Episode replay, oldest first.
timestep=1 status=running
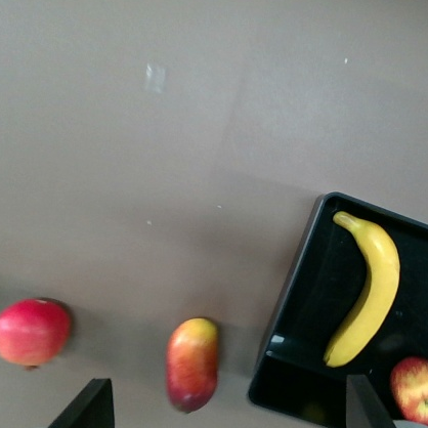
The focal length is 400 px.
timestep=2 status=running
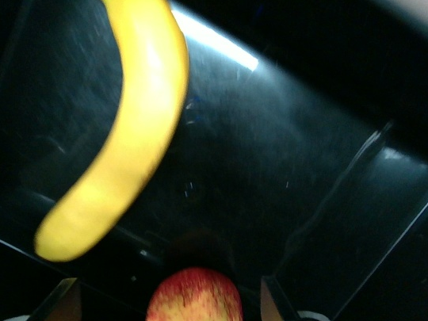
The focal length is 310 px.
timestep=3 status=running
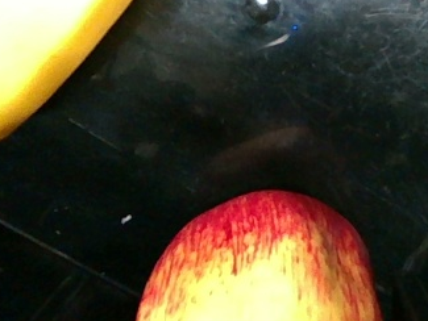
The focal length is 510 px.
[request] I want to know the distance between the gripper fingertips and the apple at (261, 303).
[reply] 5.2 cm.
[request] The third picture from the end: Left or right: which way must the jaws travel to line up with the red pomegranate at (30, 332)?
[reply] Left.
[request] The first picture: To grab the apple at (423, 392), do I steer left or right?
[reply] Right.
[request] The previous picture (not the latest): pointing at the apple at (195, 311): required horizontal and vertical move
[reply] Right by 1.2 cm, down by 2.5 cm.
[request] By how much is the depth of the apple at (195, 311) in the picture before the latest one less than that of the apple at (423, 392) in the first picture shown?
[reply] 26.9 cm.
